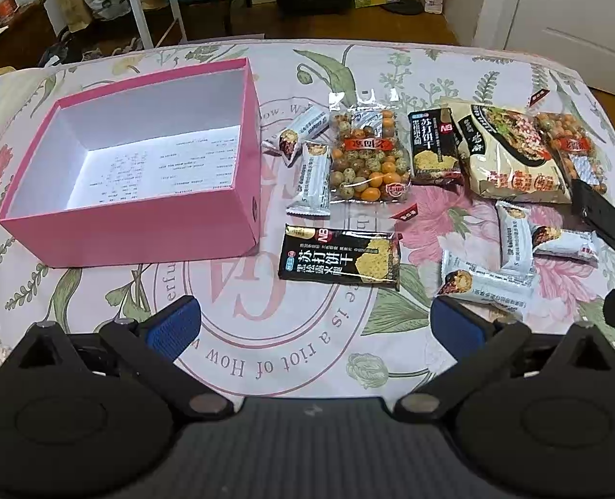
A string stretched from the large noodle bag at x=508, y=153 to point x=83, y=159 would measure 0.589 meters.
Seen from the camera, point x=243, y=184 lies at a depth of 0.317 meters.
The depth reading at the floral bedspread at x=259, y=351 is 0.327 meters.
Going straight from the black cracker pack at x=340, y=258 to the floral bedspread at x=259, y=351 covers 0.119 meters.
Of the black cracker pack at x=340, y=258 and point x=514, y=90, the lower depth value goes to the black cracker pack at x=340, y=258.
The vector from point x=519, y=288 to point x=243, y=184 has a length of 0.276 meters.
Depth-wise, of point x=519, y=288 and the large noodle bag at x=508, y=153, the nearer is point x=519, y=288.
